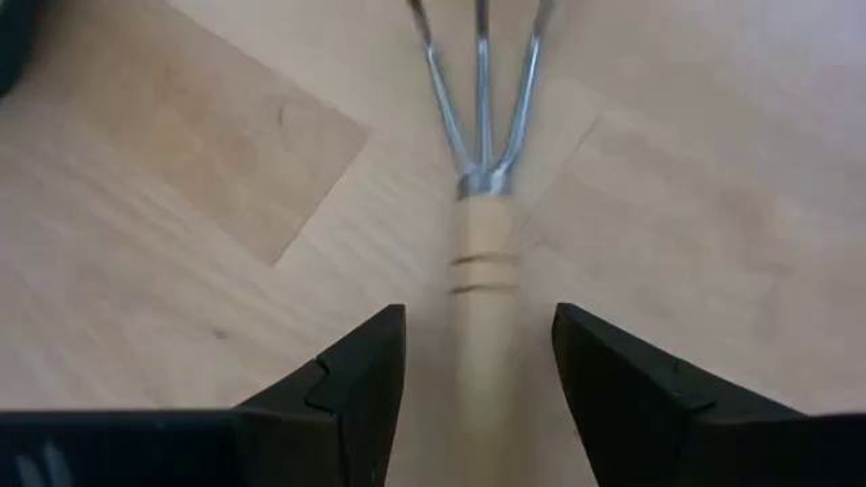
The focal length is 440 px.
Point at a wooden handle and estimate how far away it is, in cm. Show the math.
Location: (485, 261)
Opposite edges: (459, 341), (513, 341)
Apparent size = 513 - 459 = 54 px
Physical size ≈ 1.4 cm
Depth = focal length · physical size / apparent size = 440 · 1.4 / 54 = 11.4 cm
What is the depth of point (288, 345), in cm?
12.5
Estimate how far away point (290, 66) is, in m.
0.150
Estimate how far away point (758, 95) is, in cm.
13.2
